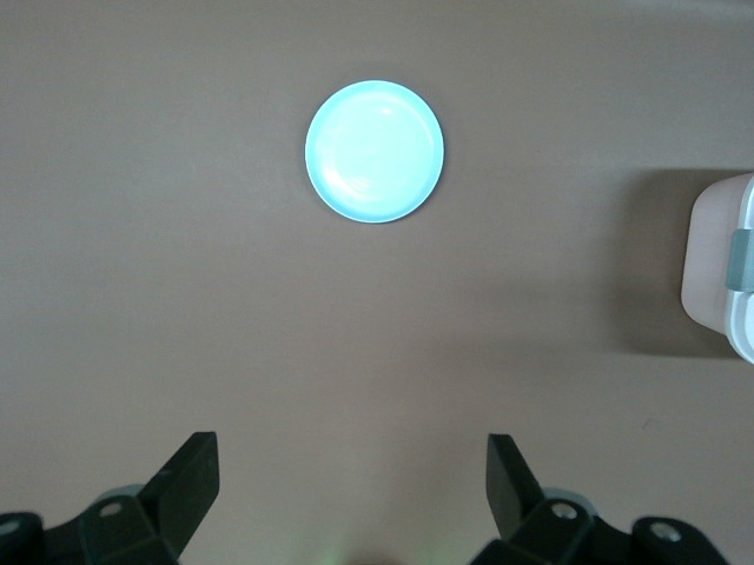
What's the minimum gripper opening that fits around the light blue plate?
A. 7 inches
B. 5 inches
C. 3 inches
A
